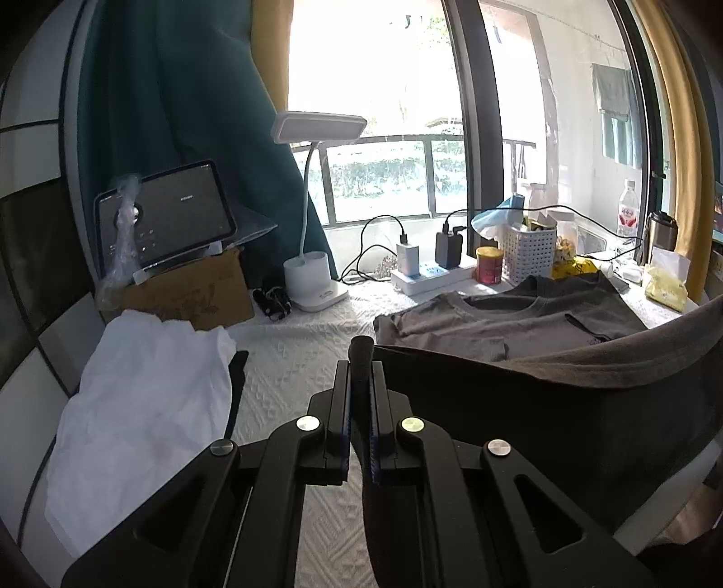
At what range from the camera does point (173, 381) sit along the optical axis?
0.274m

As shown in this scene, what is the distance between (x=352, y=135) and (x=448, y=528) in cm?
43.6

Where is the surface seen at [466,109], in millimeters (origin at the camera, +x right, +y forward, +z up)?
(240, 487, 426)

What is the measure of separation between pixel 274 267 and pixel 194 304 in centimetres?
17.5

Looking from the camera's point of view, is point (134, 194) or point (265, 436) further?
point (134, 194)

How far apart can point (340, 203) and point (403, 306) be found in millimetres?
1616

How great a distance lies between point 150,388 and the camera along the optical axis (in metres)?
0.251

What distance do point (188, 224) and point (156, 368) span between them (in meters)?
0.227

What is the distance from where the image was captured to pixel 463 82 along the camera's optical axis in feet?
1.486

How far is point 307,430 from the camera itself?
7.1 cm

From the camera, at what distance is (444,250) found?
19.98 inches

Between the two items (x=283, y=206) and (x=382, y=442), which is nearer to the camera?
(x=382, y=442)

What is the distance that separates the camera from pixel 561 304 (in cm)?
37.7

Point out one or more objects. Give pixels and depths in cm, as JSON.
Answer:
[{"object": "white basket", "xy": [529, 254], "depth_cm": 43.8}, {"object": "dark grey T-shirt", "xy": [520, 325], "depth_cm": 36.6}, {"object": "cardboard box", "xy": [180, 294], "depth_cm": 36.8}, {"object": "red can", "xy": [489, 265], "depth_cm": 48.4}, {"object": "power strip", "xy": [424, 274], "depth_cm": 50.9}, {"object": "desk lamp", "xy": [312, 280], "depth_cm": 49.9}]

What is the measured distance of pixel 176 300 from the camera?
366mm

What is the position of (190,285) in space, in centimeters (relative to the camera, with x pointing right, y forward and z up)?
(-26.2, 37.3, 2.0)

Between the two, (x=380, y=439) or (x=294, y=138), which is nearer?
(x=380, y=439)

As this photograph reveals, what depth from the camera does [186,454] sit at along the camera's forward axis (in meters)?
0.203
